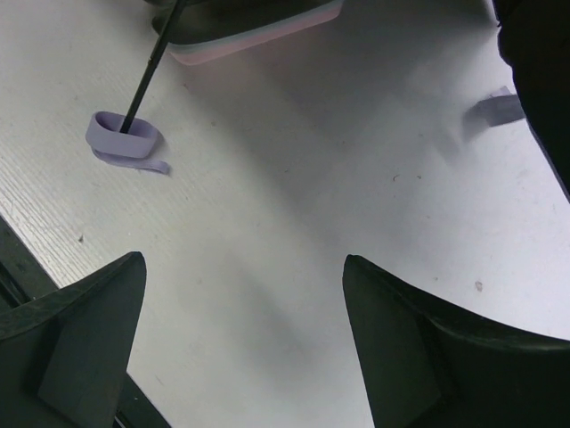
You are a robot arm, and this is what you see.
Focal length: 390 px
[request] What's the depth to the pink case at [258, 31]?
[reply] 32.6 centimetres or so.
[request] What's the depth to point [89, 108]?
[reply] 32.3 centimetres or so.
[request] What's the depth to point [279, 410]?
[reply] 34.5 centimetres or so.
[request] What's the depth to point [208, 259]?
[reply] 34.1 centimetres or so.
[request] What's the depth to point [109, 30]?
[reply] 33.5 centimetres or so.
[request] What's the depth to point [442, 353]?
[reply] 7.7 centimetres or so.
